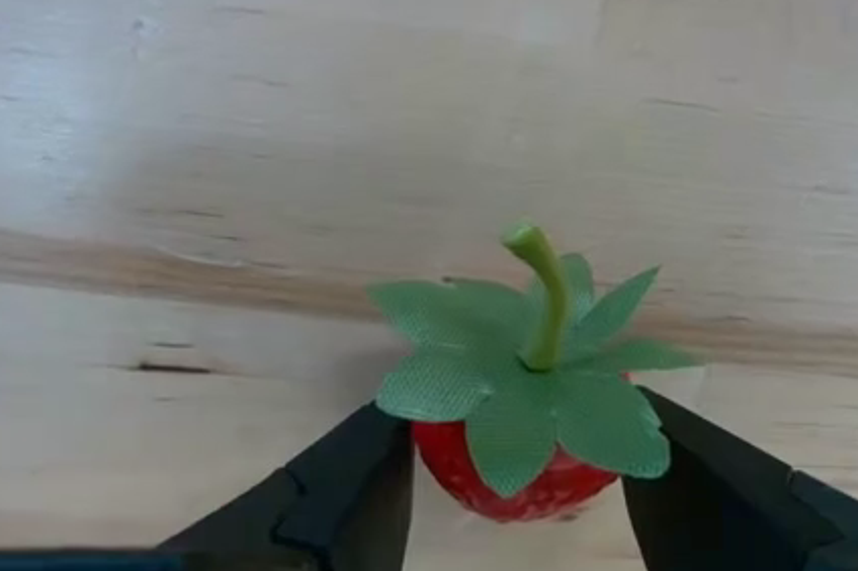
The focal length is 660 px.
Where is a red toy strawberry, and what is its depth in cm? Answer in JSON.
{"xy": [519, 399], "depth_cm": 8.8}
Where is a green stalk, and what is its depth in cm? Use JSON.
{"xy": [537, 357], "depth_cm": 9.2}
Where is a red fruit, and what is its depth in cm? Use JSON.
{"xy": [569, 482], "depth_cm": 8.9}
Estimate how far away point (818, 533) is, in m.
0.061
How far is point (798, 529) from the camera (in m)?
0.062
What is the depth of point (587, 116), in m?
0.096
